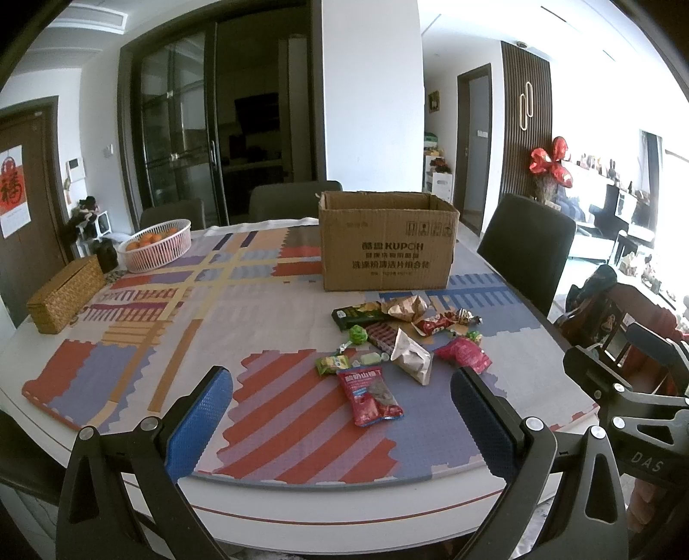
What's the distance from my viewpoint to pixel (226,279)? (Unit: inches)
21.1
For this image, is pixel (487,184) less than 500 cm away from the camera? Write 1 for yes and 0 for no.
1
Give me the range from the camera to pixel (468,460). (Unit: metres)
0.202
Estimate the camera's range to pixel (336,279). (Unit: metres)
0.466
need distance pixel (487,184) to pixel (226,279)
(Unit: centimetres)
292.9
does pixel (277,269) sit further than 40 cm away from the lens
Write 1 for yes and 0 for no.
1
